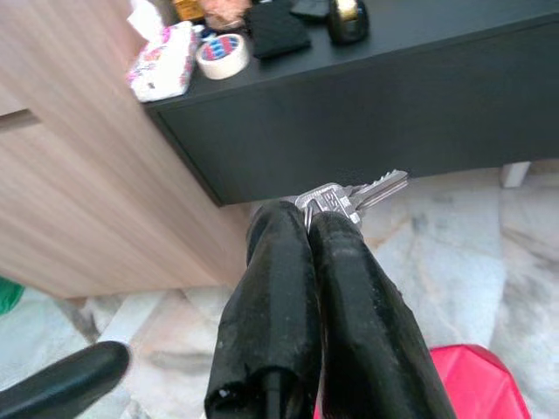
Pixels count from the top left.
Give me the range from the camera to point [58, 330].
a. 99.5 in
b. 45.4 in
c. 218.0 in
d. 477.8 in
b
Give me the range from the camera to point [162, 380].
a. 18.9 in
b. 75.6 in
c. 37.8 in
c
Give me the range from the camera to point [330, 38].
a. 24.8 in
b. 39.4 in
a
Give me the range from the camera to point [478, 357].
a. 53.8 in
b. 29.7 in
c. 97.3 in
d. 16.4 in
d
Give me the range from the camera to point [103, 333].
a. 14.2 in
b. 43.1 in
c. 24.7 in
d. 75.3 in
b
